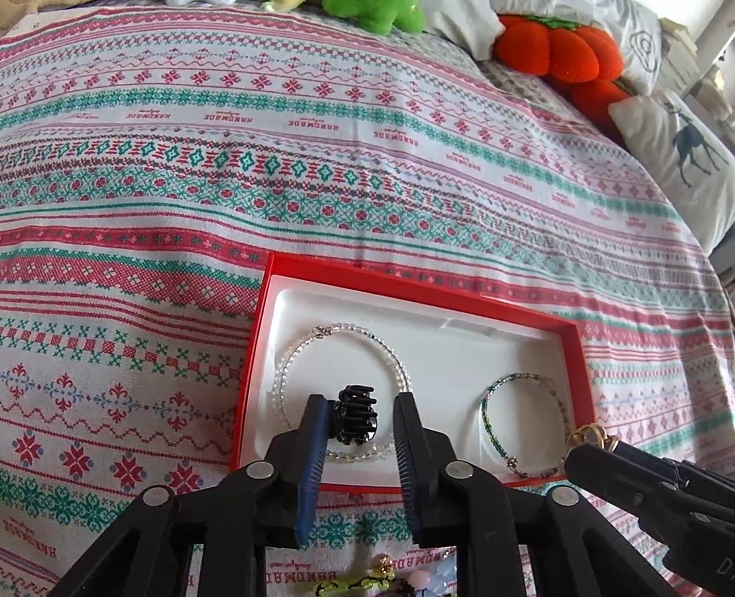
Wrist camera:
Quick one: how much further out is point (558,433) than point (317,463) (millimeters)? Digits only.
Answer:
74
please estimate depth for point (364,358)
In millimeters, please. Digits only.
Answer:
156
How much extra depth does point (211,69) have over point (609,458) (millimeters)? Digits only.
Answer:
138
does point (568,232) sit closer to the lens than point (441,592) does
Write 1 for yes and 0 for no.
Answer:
0
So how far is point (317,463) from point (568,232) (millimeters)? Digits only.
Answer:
366
